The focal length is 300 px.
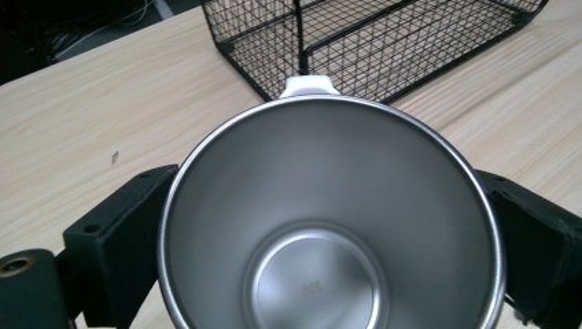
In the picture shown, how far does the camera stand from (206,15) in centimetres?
33.7

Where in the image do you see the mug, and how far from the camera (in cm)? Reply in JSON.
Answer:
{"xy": [330, 226], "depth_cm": 11.2}

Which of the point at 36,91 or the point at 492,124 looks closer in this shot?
the point at 492,124

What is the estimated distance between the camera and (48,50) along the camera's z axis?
1602mm

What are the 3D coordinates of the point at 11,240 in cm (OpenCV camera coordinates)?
(-22.7, 6.2, 24.0)

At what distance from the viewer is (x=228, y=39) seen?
37.1cm

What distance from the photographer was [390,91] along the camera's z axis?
0.30 meters

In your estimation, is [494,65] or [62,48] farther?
[62,48]

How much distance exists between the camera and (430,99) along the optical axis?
29.0 centimetres

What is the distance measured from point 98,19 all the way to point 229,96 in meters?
1.95

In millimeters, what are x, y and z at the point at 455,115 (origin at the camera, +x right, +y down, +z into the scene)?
(152, -46, 275)

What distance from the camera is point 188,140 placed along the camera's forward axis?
287mm

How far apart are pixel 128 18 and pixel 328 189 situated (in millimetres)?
2166

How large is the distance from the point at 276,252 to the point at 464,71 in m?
0.30

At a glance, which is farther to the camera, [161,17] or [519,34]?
[161,17]

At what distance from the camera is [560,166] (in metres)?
0.23

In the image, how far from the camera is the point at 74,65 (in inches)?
15.03

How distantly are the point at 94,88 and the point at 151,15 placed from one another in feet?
5.92

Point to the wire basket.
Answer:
(383, 41)
